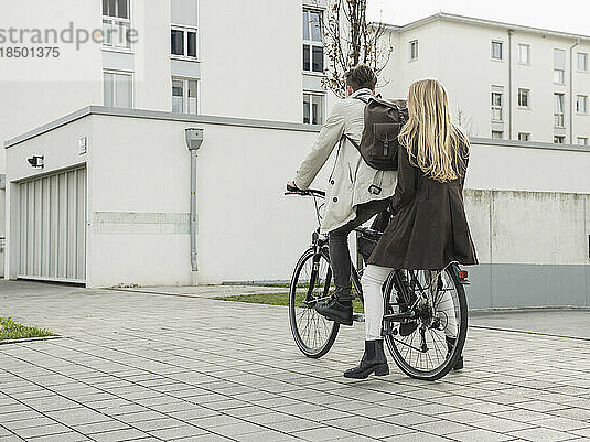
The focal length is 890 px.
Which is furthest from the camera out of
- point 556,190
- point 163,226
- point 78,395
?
point 556,190

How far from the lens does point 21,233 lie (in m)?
24.6

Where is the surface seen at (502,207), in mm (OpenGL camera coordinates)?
(2747, 175, -11732)

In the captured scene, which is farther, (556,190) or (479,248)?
(556,190)

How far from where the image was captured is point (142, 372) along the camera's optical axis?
624cm

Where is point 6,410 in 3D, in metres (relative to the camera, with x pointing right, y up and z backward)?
(-1.61, -1.06, -4.97)

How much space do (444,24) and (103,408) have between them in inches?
1933

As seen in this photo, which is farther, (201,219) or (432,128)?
(201,219)

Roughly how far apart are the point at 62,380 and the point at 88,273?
1320 cm

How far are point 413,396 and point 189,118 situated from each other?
50.3 feet

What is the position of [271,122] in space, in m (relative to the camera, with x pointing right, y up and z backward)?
(-0.55, 2.32, -21.00)

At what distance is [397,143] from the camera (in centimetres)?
573

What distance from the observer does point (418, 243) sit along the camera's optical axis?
5524mm

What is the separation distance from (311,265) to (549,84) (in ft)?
167

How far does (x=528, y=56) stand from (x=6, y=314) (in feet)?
156

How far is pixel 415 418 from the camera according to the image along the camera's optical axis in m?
4.54

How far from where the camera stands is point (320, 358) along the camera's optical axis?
673 cm

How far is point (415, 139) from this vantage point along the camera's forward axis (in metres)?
5.63

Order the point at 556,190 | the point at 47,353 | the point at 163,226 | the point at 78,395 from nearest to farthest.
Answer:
the point at 78,395 < the point at 47,353 < the point at 163,226 < the point at 556,190

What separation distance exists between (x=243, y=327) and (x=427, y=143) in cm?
403

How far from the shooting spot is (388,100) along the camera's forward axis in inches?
238

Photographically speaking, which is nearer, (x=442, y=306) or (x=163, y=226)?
(x=442, y=306)

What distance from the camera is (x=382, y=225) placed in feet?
19.9
